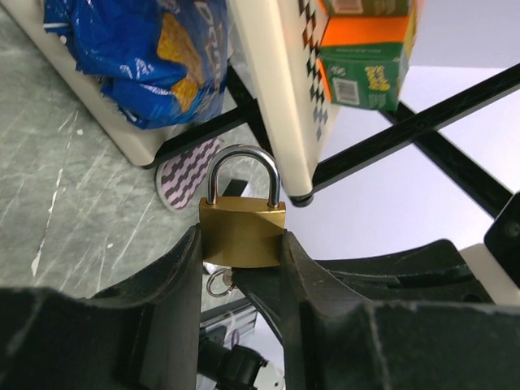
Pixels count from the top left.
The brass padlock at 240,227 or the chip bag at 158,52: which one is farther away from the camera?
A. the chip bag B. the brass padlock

A. the chip bag

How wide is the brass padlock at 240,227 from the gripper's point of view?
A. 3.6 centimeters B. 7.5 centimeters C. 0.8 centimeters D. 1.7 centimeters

A. 3.6 centimeters

